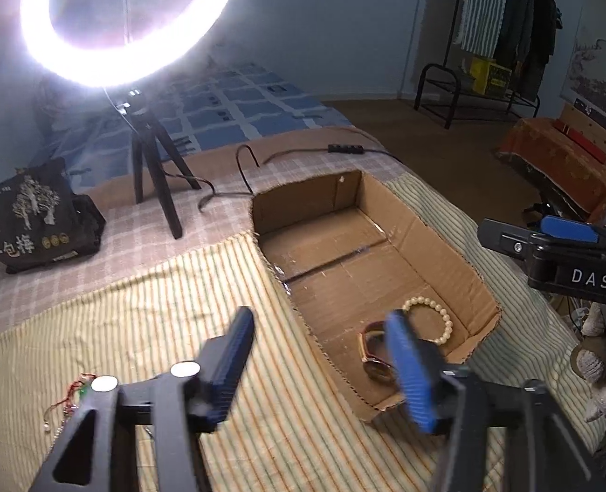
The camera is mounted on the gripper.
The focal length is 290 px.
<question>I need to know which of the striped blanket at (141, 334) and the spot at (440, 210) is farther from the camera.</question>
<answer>the spot at (440, 210)</answer>
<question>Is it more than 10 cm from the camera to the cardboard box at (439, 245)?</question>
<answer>yes</answer>
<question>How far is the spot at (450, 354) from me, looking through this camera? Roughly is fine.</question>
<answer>around 25 cm</answer>
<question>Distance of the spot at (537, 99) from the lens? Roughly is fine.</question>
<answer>around 189 cm</answer>
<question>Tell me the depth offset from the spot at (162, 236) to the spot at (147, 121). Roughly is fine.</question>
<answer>around -7 cm</answer>
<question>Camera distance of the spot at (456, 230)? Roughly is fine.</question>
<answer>around 39 cm</answer>
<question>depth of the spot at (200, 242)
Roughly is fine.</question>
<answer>around 36 cm</answer>
